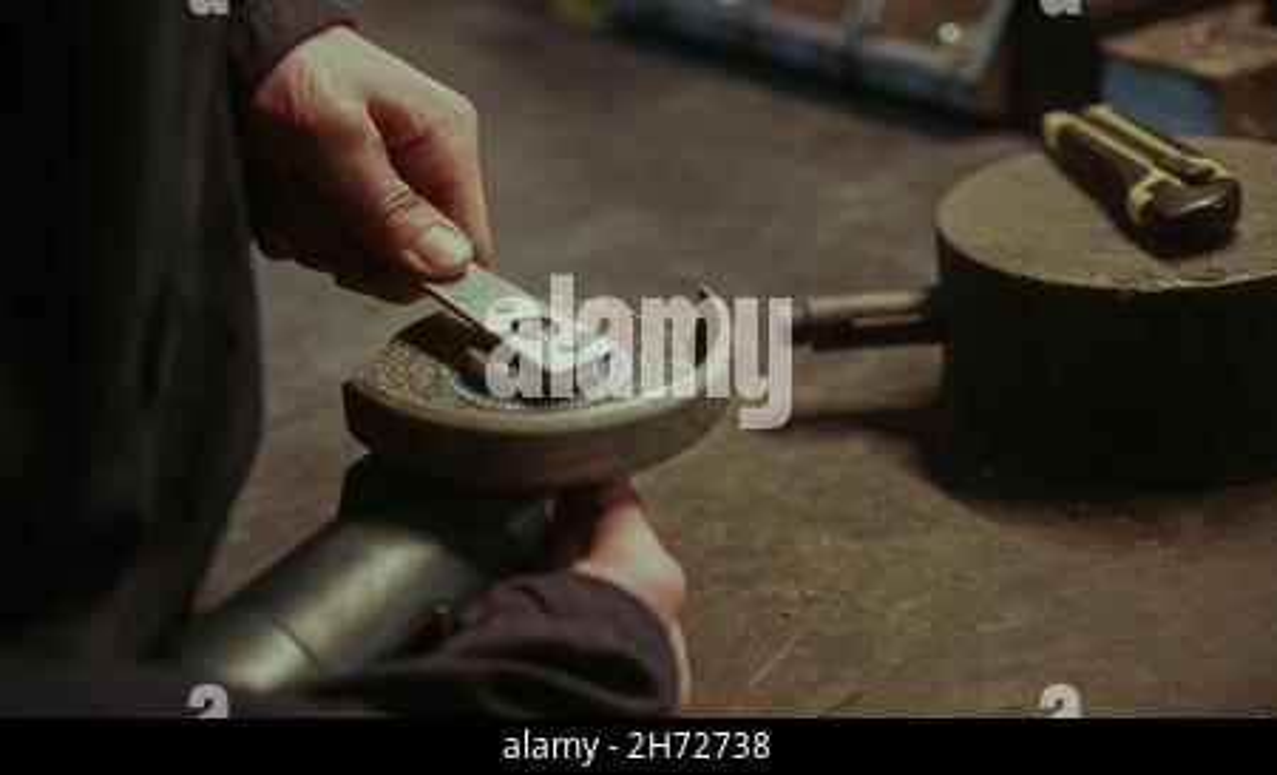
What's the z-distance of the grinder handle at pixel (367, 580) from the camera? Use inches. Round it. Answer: 30
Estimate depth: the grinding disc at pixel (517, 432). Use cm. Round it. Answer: 77
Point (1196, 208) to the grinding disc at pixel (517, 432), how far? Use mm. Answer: 359
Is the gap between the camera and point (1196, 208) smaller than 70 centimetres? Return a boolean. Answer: false
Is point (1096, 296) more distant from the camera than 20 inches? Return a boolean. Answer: true
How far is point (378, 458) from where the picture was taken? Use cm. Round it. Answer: 82
